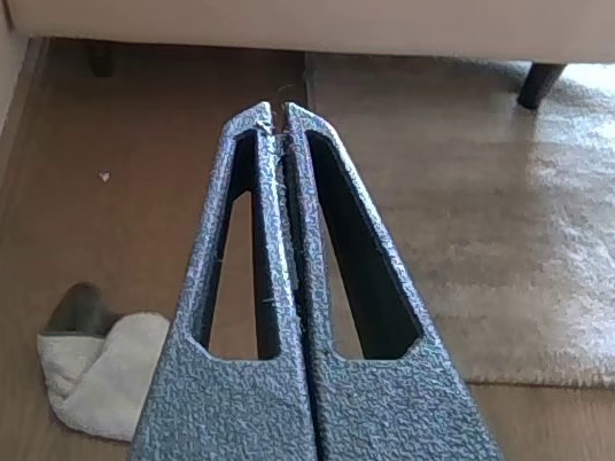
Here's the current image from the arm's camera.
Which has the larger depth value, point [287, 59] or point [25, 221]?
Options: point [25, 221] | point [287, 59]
point [287, 59]

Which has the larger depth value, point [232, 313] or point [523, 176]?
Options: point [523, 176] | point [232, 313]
point [523, 176]

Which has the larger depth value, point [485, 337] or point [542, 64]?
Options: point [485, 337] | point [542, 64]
point [542, 64]

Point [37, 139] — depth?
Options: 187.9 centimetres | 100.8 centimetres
100.8 centimetres

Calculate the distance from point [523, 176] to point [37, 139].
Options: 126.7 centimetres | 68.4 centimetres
68.4 centimetres

